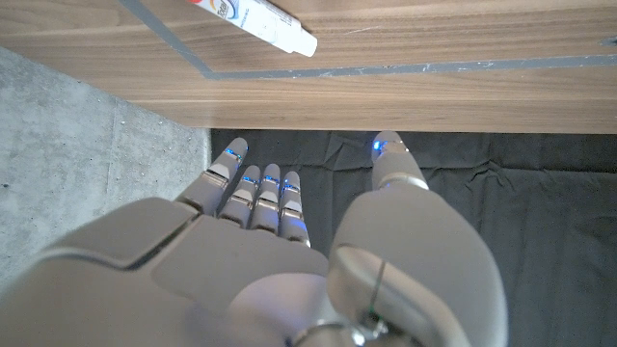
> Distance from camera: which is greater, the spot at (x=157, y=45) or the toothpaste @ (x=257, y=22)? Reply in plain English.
The spot at (x=157, y=45), by depth.
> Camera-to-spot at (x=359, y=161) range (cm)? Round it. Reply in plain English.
About 59 centimetres from the camera.
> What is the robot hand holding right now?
Nothing, it's empty.
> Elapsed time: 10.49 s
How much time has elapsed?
The elapsed time is 10.49 s.
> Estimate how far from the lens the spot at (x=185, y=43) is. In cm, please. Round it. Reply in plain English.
23 centimetres or so.
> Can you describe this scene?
A grey robotic hand with small blue lights on its fingers reaches toward a wooden surface marked with a line of grey tape. A mostly white tube lies on the wood near the top of the view. Dark, wrinkled fabric lies below the wood's edge, and a mottled grey surface is on the left.
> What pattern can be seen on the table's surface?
The table's surface has a brown wood grain pattern.
